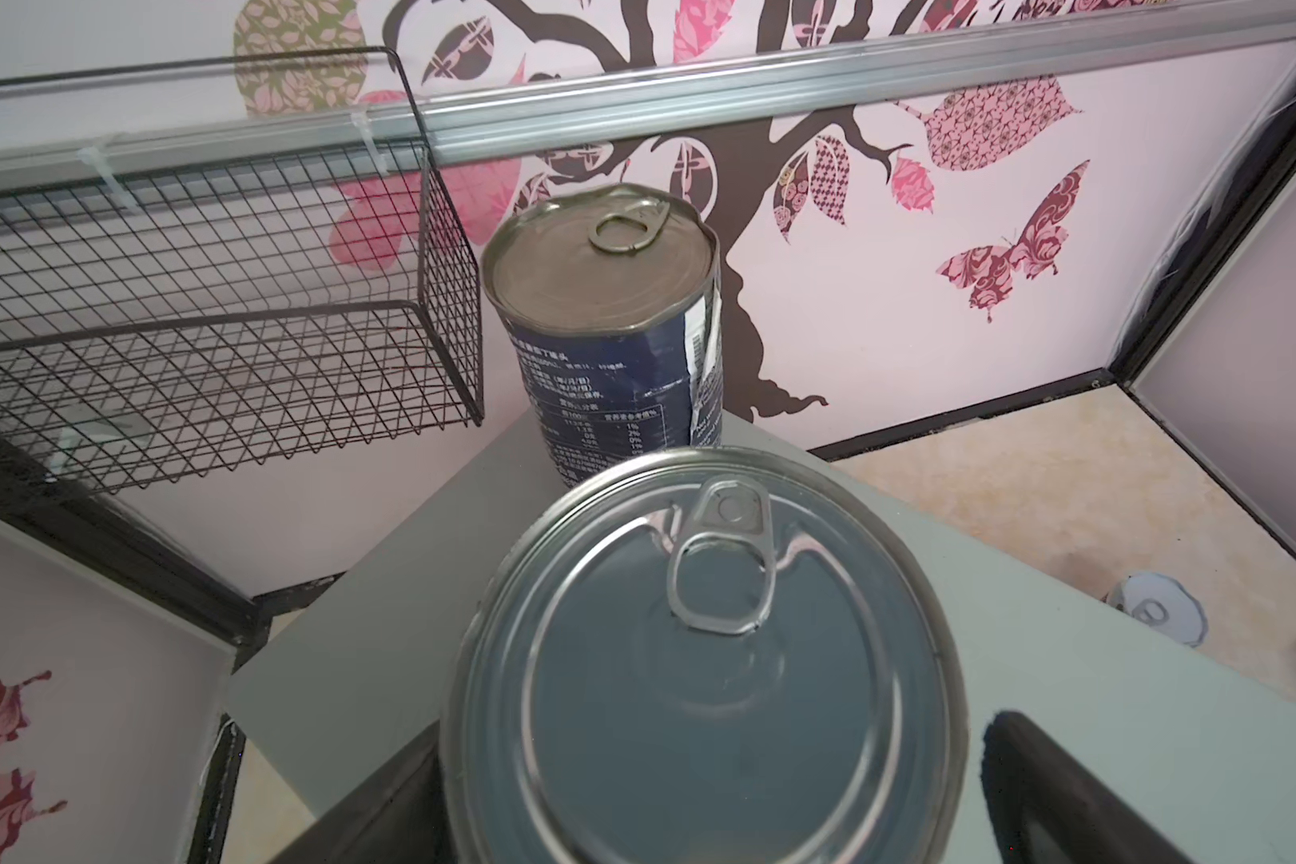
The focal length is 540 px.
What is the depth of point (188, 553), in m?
0.53
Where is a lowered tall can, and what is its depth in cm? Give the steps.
Position in the image: (599, 268)
Endpoints: (518, 354), (718, 298)
Size in the image = sqrt((718 - 518)^2 + (354 - 298)^2) = 208 px
Actual size: about 6.2 cm
Distance = focal length * actual size / size in the image = 540 * 6.2 / 208 = 16.1 cm
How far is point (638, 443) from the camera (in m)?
0.18
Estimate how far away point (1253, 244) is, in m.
0.65
